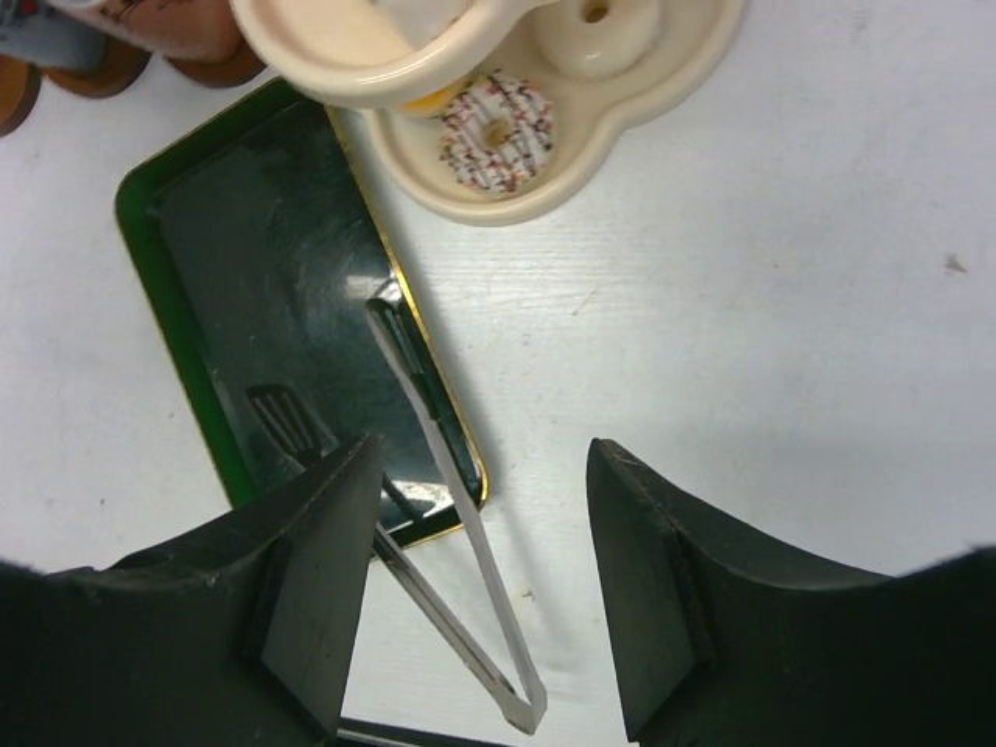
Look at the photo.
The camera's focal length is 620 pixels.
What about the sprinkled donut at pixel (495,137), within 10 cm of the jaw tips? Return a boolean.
False

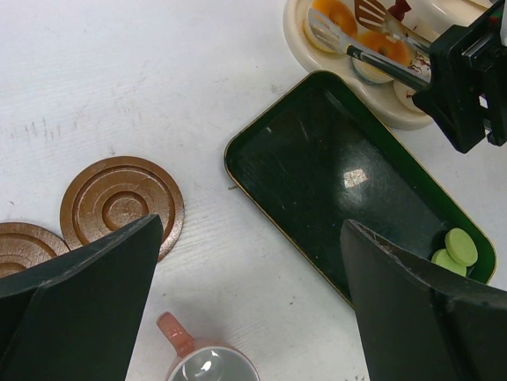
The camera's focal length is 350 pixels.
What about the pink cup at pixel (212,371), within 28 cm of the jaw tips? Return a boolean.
True

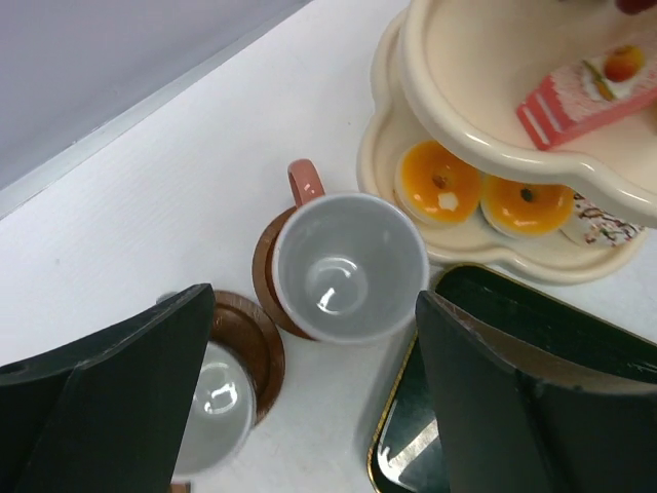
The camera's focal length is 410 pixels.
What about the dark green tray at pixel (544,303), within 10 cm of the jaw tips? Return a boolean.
False

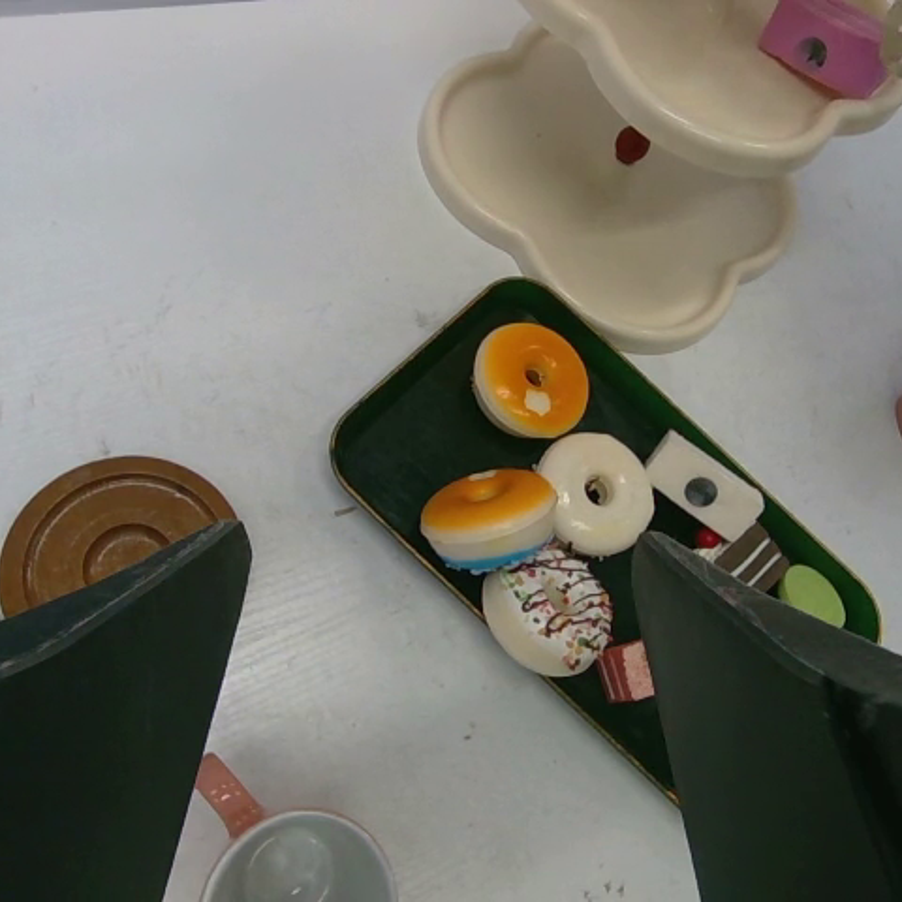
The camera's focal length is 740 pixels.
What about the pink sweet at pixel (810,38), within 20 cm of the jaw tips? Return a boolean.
False

